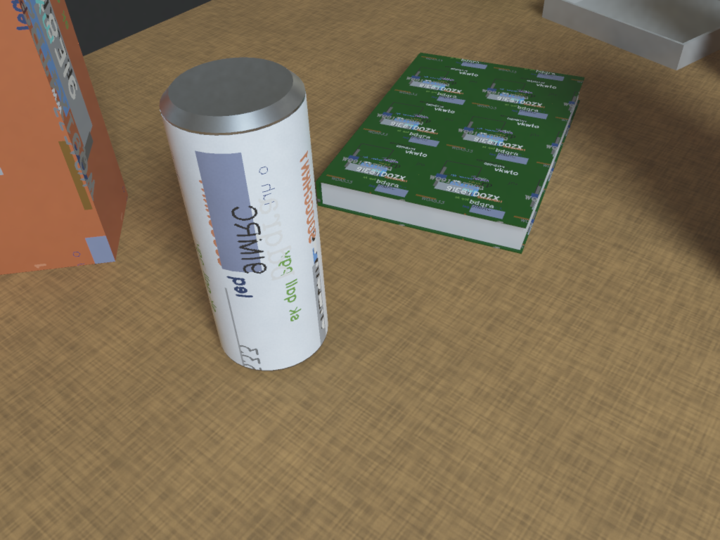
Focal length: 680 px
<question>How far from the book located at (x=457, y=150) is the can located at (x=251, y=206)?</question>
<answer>202 mm.</answer>
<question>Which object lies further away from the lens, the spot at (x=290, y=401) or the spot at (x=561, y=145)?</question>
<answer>The spot at (x=561, y=145).</answer>
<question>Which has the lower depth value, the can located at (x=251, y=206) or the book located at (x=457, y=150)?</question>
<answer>The can.</answer>
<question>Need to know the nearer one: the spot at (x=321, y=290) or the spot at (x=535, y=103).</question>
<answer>The spot at (x=321, y=290).</answer>
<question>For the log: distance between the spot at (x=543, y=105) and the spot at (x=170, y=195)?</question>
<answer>252 mm.</answer>
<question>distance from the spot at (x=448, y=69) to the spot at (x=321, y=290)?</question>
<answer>261 mm.</answer>
